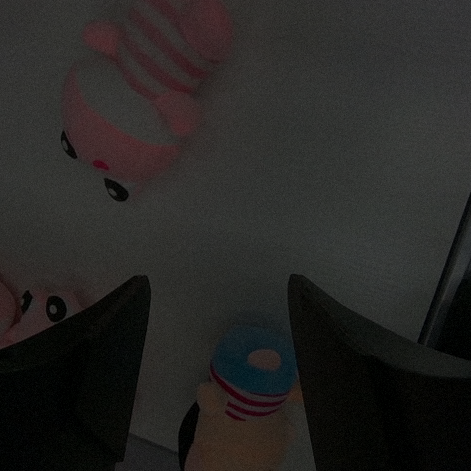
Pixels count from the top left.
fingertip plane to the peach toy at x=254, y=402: 3 cm
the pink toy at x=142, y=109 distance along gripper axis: 19 cm
